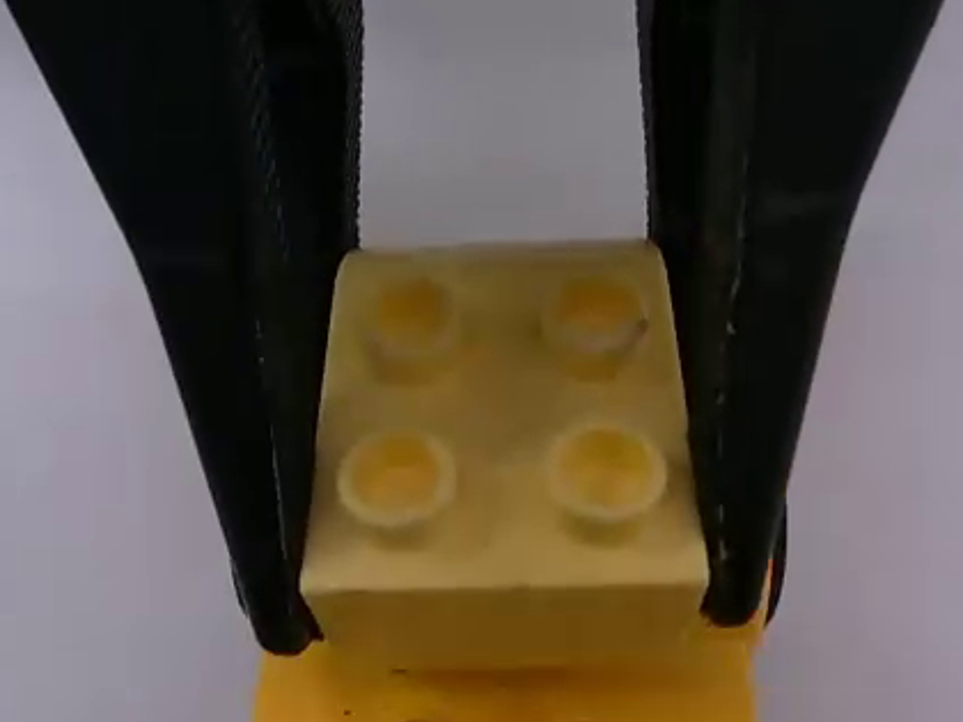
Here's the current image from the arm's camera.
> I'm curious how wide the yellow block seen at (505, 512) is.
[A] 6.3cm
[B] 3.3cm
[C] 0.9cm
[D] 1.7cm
B
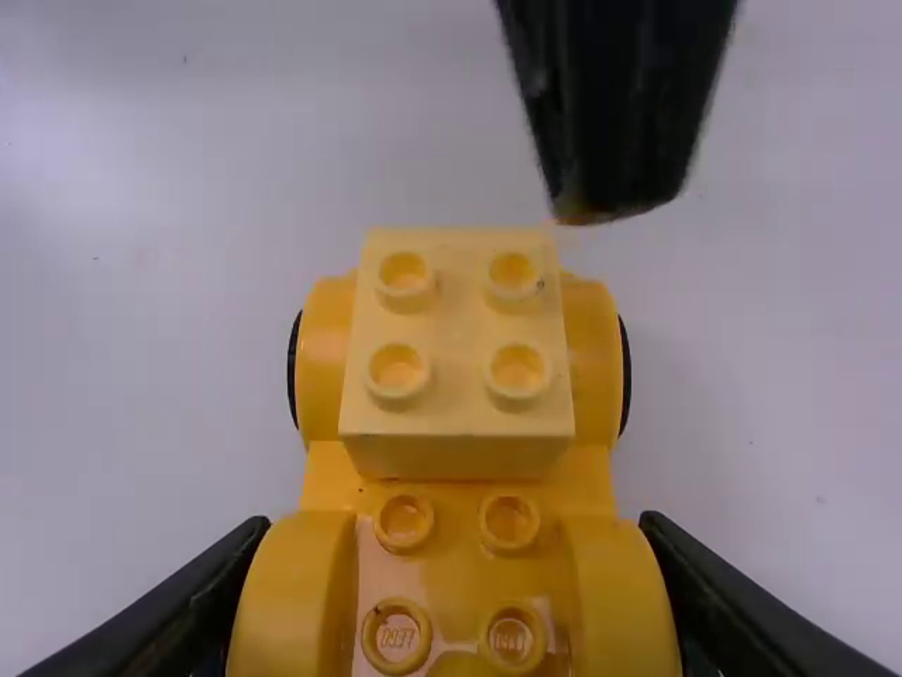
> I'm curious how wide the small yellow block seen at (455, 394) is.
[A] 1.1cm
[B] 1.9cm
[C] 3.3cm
C
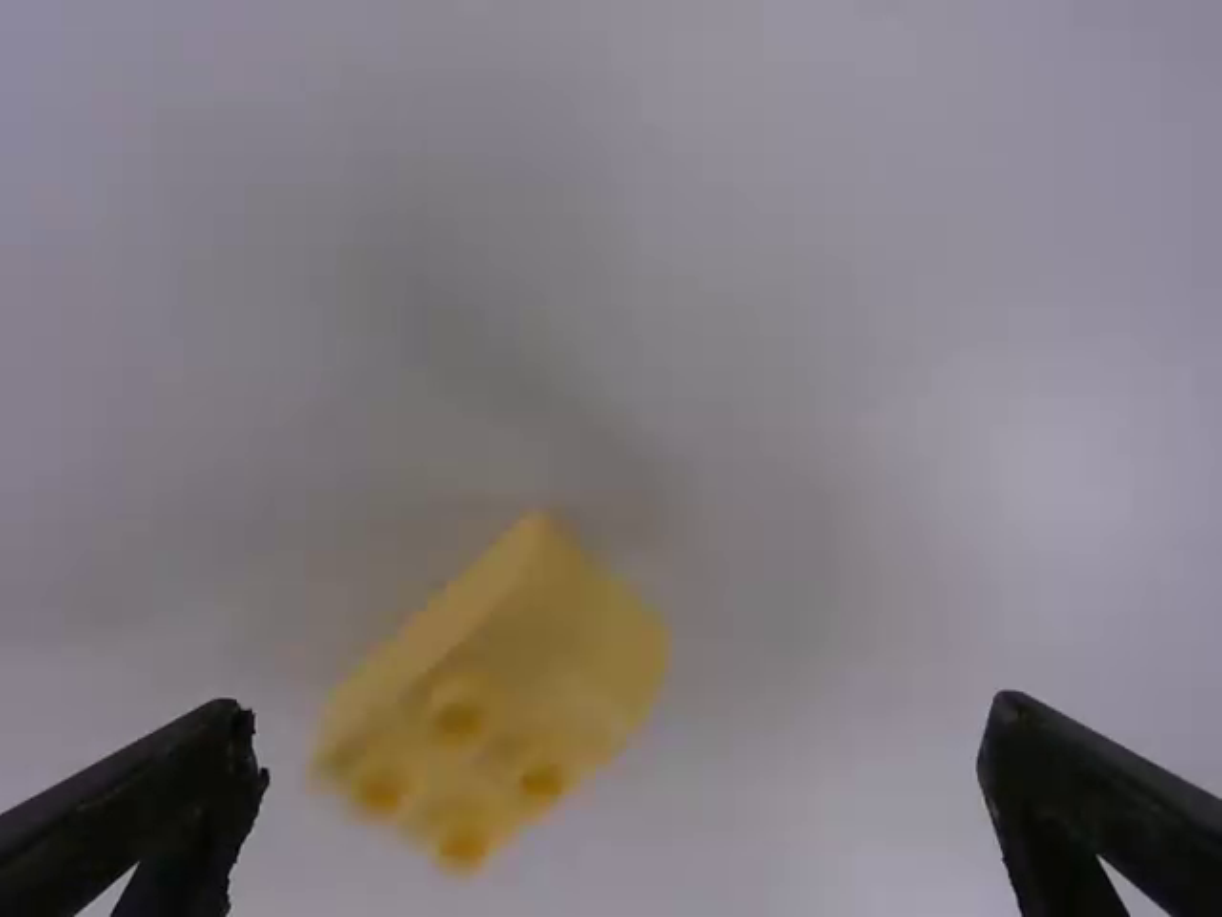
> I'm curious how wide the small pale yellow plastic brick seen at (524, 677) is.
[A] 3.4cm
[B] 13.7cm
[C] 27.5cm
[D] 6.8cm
A
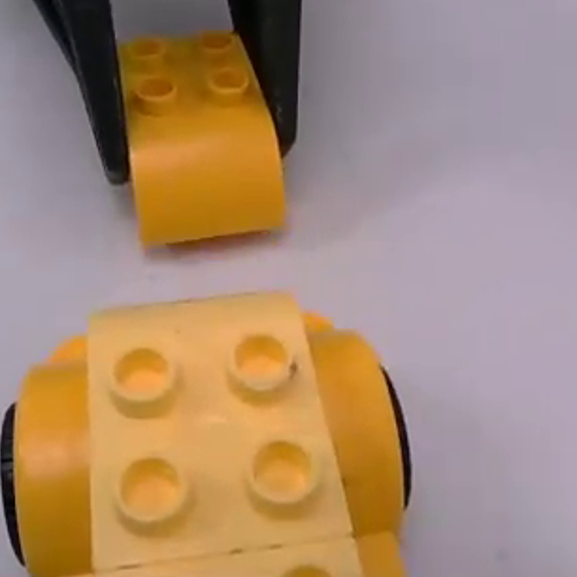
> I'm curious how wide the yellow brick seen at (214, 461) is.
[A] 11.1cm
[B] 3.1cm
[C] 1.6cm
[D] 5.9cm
B
